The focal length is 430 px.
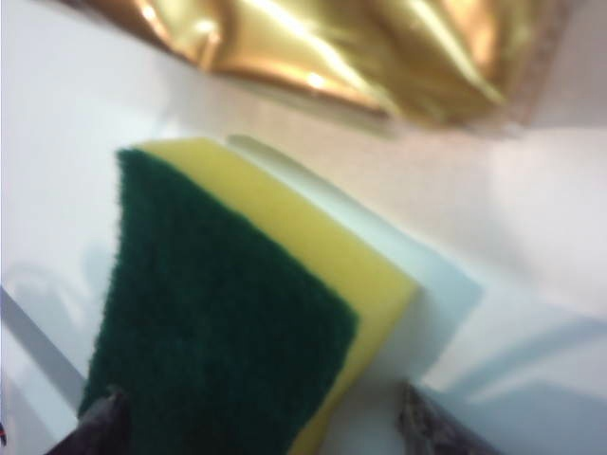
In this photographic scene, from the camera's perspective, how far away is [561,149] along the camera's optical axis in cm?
7.5

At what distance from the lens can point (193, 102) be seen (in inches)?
5.05

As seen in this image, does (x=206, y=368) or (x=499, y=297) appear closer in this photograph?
(x=499, y=297)

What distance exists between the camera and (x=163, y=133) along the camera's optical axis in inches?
5.48

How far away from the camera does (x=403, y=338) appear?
10.1cm

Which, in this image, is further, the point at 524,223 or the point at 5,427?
the point at 5,427

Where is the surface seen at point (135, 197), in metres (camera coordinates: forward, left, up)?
(0.108, 0.043, 0.007)

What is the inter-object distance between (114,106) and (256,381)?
0.365ft

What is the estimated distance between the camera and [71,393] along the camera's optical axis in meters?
0.240

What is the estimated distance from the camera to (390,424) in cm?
10.8

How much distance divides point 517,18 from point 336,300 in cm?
5.7

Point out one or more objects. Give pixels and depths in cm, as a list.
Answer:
- sponge (219, 314): 9.9 cm

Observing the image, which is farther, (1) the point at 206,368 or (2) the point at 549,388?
(1) the point at 206,368

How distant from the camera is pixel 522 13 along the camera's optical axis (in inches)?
2.77

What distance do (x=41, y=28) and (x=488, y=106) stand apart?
0.179 m

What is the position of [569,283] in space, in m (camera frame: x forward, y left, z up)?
(0.078, -0.047, -0.010)

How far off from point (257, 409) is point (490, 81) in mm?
83

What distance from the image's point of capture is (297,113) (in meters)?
0.106
